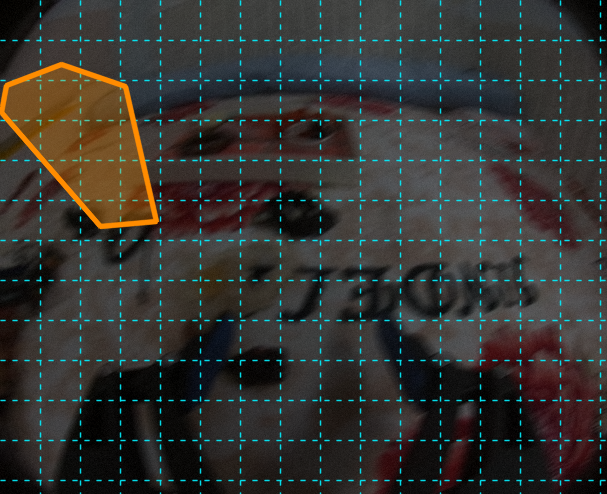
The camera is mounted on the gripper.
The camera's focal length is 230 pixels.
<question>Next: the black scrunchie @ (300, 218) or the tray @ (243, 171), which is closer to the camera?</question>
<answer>The black scrunchie.</answer>
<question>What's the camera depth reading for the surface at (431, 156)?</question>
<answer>Approx. 13.0 inches.</answer>
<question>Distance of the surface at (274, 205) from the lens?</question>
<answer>Approx. 8.4 inches.</answer>
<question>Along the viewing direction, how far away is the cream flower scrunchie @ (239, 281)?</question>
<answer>Approx. 5.3 inches.</answer>
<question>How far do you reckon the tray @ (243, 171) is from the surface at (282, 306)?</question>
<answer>Approx. 6.8 inches.</answer>
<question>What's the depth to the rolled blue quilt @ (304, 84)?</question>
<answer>Approx. 25.9 inches.</answer>
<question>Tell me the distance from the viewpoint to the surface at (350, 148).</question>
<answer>Approx. 12.1 inches.</answer>
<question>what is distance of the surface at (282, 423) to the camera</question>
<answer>Approx. 3.8 inches.</answer>
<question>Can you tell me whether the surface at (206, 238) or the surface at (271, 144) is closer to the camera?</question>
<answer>The surface at (206, 238).</answer>
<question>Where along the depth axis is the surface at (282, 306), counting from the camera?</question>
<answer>Approx. 6.0 inches.</answer>
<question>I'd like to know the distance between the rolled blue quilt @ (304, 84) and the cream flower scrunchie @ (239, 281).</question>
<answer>Approx. 30.9 inches.</answer>
